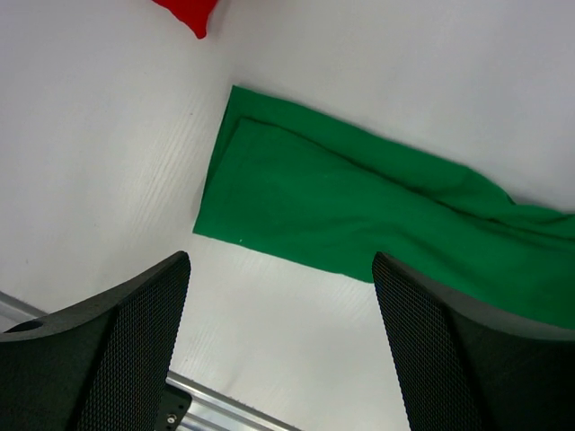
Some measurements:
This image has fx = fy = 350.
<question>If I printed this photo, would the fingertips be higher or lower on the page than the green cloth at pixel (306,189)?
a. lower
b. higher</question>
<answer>a.</answer>
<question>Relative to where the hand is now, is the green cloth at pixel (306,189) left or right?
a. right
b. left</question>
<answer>a.</answer>
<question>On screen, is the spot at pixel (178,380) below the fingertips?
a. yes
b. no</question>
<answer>a.</answer>
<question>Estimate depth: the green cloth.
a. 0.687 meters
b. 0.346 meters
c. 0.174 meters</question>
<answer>b.</answer>
